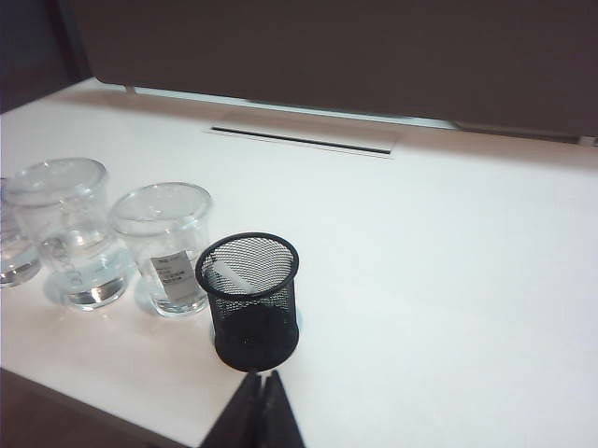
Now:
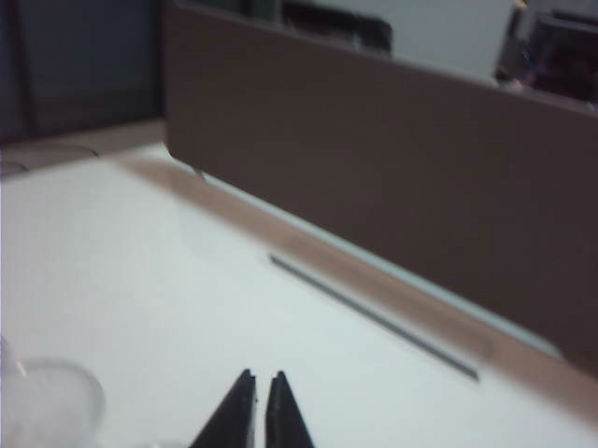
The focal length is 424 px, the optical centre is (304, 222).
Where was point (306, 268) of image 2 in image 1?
[245, 127]
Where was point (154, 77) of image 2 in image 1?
[55, 45]
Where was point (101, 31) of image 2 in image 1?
out of view
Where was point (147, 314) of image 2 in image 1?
[123, 182]
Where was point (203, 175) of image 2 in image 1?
[134, 89]
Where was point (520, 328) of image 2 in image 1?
[422, 119]
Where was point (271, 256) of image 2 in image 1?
[213, 127]
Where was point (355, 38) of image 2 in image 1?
out of view
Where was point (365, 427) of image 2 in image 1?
[312, 198]
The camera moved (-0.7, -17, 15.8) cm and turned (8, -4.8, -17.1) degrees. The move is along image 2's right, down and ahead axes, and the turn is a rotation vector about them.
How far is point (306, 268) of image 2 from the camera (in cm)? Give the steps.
Same point in image 1: (245, 127)
Lens distortion: small
Without the rotation = (245, 127) rotated by (-8, 4.8, 17.1) degrees = (302, 180)
Shift in y = 180 - 268 = -88 px
Pixels from centre = 180 - 222 = -42 px
Depth = (focal length × move down - pixels from centre × move ahead) / shift = (424 × (-17) - (-42) × 15.8) / (-88) = (-7208 - (-663.6)) / (-88) = -6544.4 / (-88) = 74.4 cm
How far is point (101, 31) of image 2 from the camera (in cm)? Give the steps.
Same point in image 1: out of view, so can't triangulate
Depth ≈ 289.1 cm
